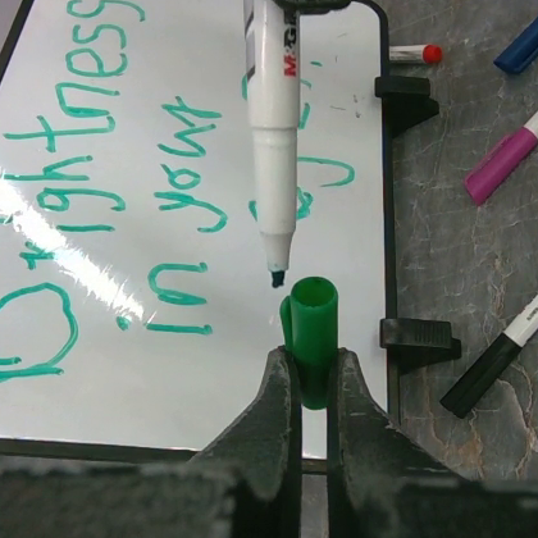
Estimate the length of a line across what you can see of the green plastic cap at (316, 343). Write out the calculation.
True size: about 1.3 cm
Edges: (285, 343), (337, 343)
Size in pixels = 337 - 285 = 52 px
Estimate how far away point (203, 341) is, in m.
0.239
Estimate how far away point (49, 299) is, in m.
0.235
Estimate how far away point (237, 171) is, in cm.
28.1
